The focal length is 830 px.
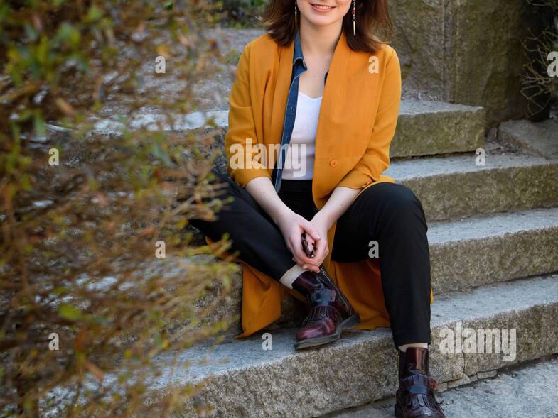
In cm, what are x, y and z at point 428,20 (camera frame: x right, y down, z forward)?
(79, -100, 438)

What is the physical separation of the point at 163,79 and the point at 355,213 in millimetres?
1176

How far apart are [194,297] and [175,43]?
53 centimetres

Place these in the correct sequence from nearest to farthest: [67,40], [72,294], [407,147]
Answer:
[67,40], [72,294], [407,147]

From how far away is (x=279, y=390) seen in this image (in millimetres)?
2656

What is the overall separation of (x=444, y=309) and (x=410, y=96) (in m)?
1.63

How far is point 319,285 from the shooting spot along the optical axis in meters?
2.82

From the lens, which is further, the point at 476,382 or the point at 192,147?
the point at 476,382

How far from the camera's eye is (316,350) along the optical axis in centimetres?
275

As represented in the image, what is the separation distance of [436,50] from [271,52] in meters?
1.60

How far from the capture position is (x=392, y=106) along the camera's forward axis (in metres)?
3.07

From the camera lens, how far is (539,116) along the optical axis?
4.53 meters

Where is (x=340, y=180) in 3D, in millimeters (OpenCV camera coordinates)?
(218, -102, 2986)

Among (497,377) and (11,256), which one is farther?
(497,377)

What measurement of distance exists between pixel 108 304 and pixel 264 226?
124cm

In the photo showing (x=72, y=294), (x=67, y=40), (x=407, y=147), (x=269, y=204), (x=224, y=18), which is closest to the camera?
(x=67, y=40)

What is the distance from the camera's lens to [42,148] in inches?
62.7

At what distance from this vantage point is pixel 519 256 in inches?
143

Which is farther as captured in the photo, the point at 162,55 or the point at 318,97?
the point at 318,97

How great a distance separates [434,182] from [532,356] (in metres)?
0.89

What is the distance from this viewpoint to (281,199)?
119 inches

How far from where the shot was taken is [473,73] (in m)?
4.35

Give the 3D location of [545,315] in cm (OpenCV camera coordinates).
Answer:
(104, 42, 328)
